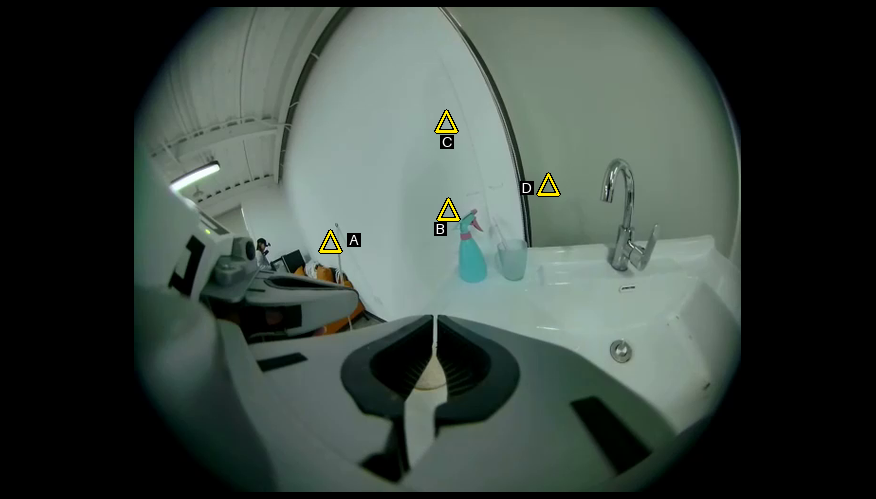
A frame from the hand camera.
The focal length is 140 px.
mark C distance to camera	34.8 centimeters
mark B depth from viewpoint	47.0 centimeters
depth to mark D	41.2 centimeters
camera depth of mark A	119.6 centimeters
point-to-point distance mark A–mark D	163.1 centimeters
